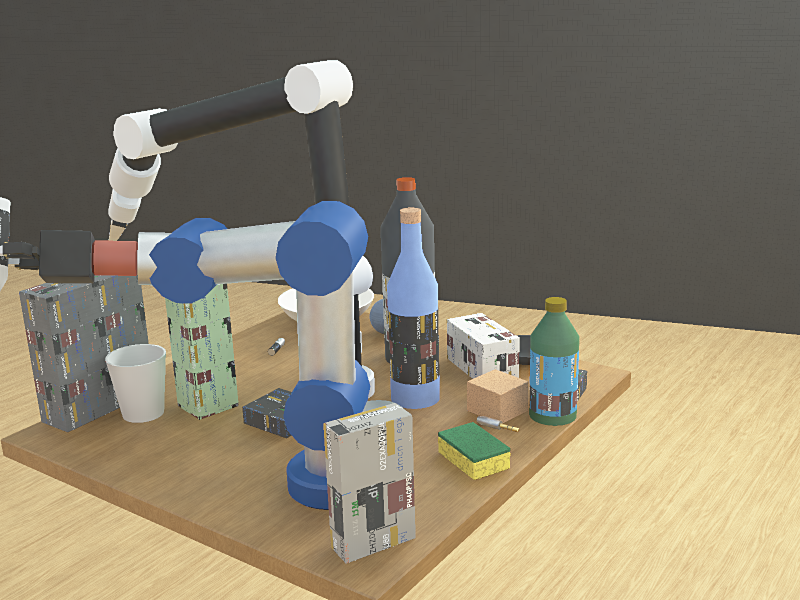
(1) Is the cup at (139, 381)'s width under 0.15m?
Solution: Yep.
(2) will need to grip the bottle at (413, 321), how wide is it
Solution: 0.07m.
(3) Which of the bottle at (413, 321) and the cup at (139, 381) is the physically bigger object?
Solution: The bottle.
